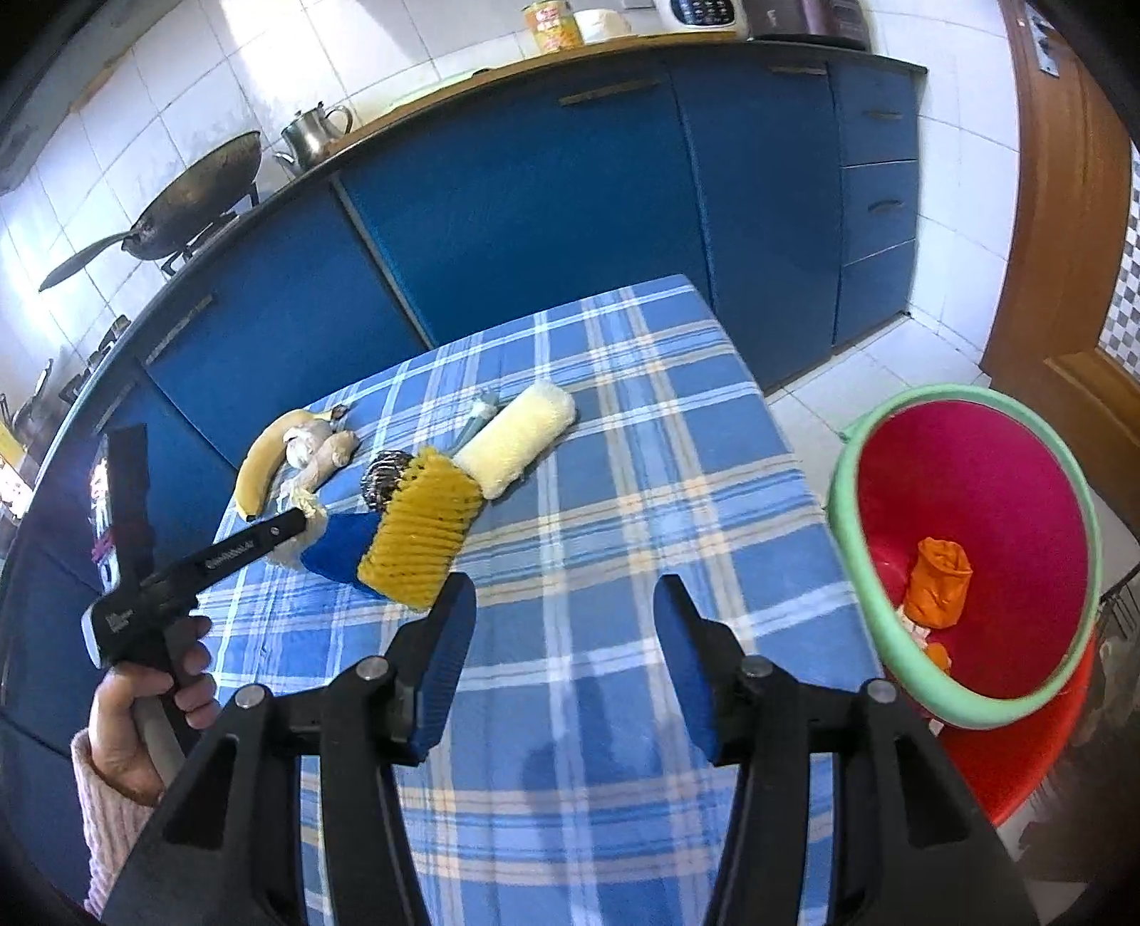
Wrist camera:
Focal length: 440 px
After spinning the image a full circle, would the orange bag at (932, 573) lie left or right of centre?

right

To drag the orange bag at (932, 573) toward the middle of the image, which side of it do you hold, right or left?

left

